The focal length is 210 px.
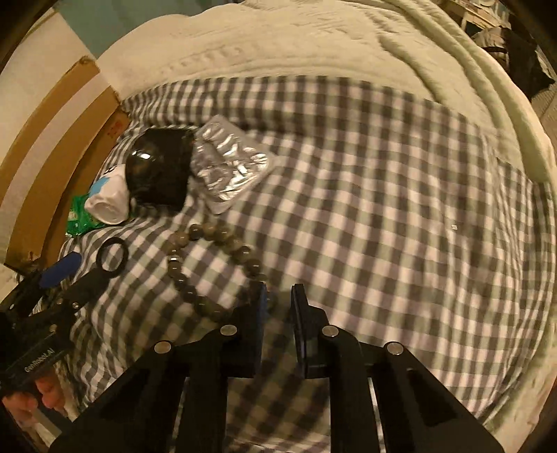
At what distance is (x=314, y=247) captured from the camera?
0.14 meters

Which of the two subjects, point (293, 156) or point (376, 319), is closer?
point (376, 319)

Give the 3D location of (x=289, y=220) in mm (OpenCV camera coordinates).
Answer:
(9, -7, 154)

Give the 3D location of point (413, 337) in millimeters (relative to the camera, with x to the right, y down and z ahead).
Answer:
(85, 67, 101)

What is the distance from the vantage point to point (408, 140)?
0.464 ft

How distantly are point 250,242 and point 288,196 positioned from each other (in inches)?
1.79

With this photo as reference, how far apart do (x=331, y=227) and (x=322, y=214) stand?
0.48 inches

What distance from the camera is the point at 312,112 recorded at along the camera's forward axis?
0.538 ft

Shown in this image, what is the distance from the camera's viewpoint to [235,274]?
0.15m

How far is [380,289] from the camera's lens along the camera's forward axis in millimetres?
120

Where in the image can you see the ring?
(112, 258)

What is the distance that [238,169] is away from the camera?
0.552 feet

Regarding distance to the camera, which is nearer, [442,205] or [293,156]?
[442,205]

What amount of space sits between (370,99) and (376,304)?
155mm

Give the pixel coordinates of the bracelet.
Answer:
(209, 240)

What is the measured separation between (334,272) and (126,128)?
0.33m

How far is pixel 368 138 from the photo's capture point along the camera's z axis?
0.508 ft

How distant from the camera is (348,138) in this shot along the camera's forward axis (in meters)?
0.16
